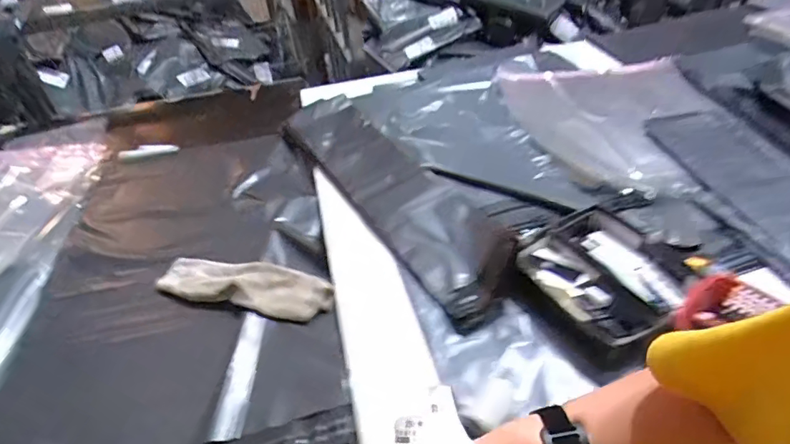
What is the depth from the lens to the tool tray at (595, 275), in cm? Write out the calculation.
Edges: (523, 239), (670, 327)
True size across the line of sight ≈ 27.1 cm
Size in the image = sqrt((670 - 523)^2 + (327 - 239)^2) = 171 px
Focal length ≈ 500 px
Distance = focal length * true size / size in the image = 500 * 27.1 / 171 = 79.2 cm
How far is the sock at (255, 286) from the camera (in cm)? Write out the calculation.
Edges: (167, 269), (333, 302)
True size across the line of sight ≈ 30.9 cm
Size in the image = sqrt((333 - 167)^2 + (302 - 269)^2) = 169 px
Distance = focal length * true size / size in the image = 500 * 30.9 / 169 = 91.4 cm
